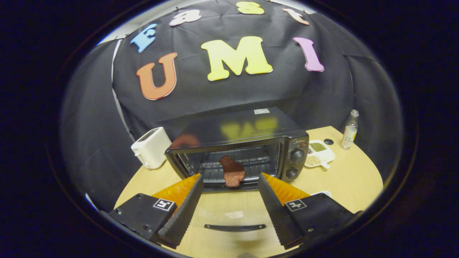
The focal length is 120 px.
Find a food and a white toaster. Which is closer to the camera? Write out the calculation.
Food: pixel (232, 171), depth ≈ 29.1 cm
White toaster: pixel (151, 147), depth ≈ 41.8 cm
Depths: 29.1 < 41.8
Answer: food
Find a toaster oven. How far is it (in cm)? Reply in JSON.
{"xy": [247, 143], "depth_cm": 21.1}
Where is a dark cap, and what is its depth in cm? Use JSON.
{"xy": [329, 141], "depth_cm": 38.6}
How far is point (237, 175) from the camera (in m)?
0.278
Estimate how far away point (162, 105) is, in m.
0.568
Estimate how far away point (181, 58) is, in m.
0.477
